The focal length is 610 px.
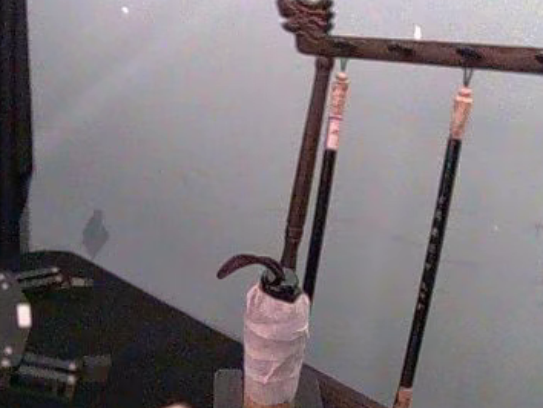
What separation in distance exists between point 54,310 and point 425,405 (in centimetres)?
44.1

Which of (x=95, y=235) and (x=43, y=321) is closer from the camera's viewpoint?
(x=43, y=321)

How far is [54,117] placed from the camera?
36.81 inches

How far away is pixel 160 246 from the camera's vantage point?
79.5 centimetres

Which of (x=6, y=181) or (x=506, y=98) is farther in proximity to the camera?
(x=6, y=181)

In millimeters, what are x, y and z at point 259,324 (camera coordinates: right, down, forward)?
(-3, 25, 128)

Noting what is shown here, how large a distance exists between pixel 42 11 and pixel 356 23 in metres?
0.588

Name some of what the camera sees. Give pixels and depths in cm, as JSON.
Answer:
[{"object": "brush", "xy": [273, 347], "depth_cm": 13.0}]

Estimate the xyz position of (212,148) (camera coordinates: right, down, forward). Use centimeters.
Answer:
(-7.0, -6.6, 71.2)

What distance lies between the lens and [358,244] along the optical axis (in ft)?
1.950

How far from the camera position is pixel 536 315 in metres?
0.491

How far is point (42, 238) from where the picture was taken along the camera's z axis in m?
1.001

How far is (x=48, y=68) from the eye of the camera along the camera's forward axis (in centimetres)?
93.3

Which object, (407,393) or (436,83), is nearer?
(407,393)

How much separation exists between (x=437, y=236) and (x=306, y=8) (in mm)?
182

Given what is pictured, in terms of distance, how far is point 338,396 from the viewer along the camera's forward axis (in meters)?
0.423

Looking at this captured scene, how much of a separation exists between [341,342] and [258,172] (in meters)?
0.201

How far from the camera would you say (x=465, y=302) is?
0.529m
